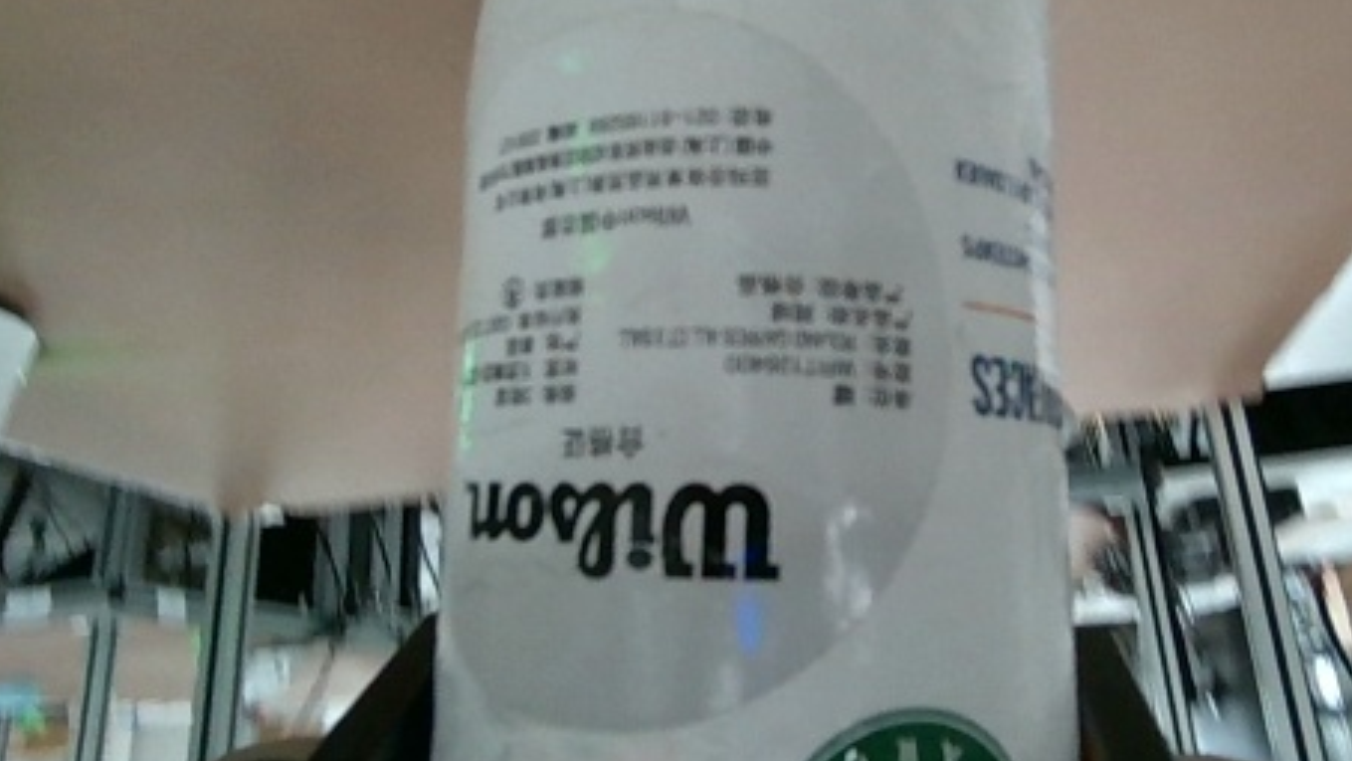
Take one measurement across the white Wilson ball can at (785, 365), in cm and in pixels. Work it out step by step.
Physical size ~ 6.6 cm
Endpoints: (461, 365), (1055, 365)
Size in pixels = 1055 - 461 = 594 px
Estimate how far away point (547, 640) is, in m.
0.11
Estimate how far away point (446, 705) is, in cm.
12.1
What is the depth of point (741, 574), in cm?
10.9
